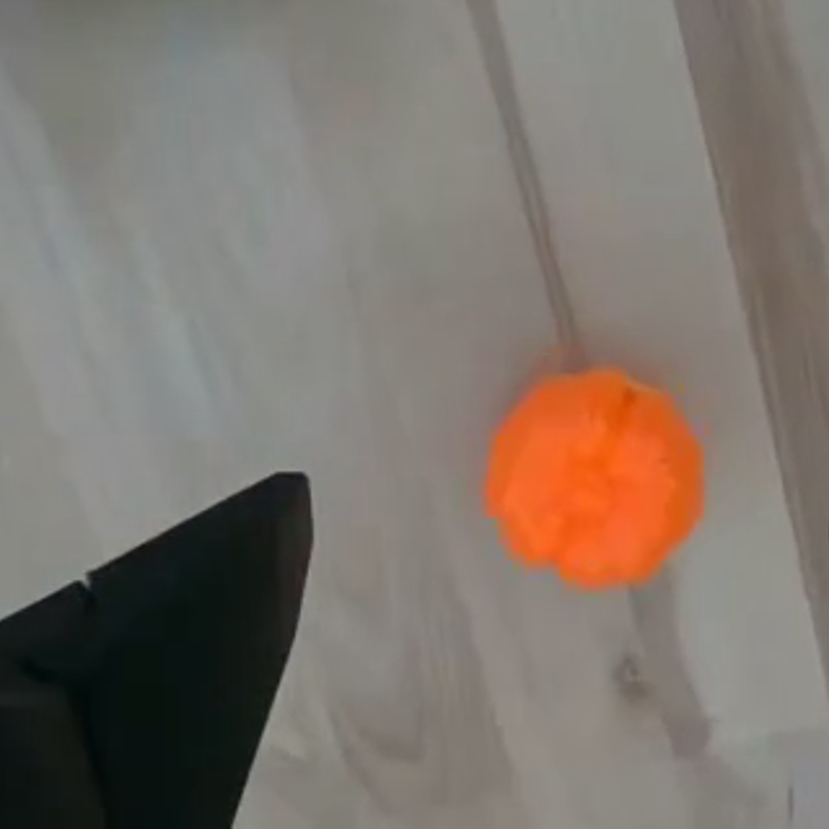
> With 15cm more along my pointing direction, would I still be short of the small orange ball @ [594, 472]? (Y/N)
N
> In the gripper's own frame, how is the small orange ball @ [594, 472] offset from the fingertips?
0.9cm right / 2.8cm down / 6.8cm forward
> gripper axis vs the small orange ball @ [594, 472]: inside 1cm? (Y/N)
N
